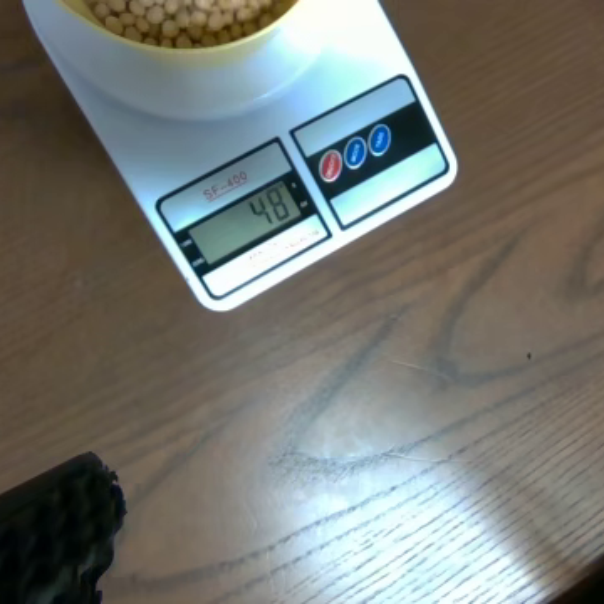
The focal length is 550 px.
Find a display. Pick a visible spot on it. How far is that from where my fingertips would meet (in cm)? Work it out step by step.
Where the fingertips would meet: at (373, 495), depth ≈ 9.5 cm
Display: at (267, 210), depth ≈ 27.1 cm
Forward = object depth - fingertip depth = 27.1 - 9.5 = 17.6 cm
Right of the fingertips ≈ -5.4 cm
Down from the fingertips ≈ -7.9 cm
Straight-line distance = √(forward² + right² + down²) = √(17.6² + (-5.4)² + (-7.9)²) = 20.0 cm
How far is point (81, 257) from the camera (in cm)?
27.0
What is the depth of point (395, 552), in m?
0.31
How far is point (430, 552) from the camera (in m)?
0.31
